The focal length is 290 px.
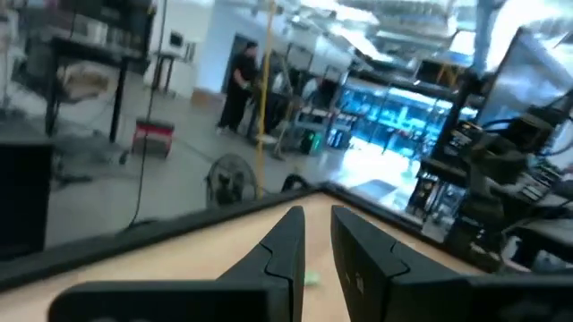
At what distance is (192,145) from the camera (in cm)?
394.7

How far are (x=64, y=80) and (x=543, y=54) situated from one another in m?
3.17

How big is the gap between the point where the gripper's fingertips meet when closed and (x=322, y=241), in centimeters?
46.2

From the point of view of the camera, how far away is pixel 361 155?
492.6cm

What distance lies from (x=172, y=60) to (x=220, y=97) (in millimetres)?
994

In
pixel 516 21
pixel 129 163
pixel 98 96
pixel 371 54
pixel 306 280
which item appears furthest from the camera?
pixel 371 54

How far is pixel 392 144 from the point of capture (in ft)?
16.14

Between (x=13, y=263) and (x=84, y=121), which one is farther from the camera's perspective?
(x=84, y=121)

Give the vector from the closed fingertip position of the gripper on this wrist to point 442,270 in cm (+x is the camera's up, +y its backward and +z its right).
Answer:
(-0.3, 4.9, 2.2)

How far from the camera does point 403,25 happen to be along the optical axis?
4828mm

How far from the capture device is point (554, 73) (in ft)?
4.05

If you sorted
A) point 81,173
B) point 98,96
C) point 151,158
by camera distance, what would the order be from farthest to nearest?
point 151,158 > point 98,96 > point 81,173

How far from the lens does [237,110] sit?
465.6 centimetres

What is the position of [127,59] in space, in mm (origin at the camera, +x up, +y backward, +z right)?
(969, -2656, -1490)

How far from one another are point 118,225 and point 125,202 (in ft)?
1.08

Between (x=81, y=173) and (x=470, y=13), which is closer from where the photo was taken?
(x=81, y=173)

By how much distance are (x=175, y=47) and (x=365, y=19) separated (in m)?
3.14

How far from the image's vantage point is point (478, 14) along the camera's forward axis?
11.478ft

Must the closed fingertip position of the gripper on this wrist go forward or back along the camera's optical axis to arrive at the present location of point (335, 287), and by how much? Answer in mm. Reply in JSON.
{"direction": "forward", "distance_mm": 316}

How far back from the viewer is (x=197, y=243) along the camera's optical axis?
1.393ft

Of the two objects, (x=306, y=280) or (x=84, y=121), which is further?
(x=84, y=121)

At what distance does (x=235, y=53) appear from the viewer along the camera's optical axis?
5.07m

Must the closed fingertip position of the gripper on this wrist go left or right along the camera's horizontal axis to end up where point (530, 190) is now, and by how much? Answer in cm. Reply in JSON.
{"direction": "right", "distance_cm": 39.2}

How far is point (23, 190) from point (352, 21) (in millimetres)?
5126

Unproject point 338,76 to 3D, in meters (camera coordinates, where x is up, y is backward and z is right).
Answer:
(1.584, -5.221, 0.900)

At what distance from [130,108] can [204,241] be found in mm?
3569

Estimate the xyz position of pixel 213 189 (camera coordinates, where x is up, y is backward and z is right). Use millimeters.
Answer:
(-170, -1988, -516)
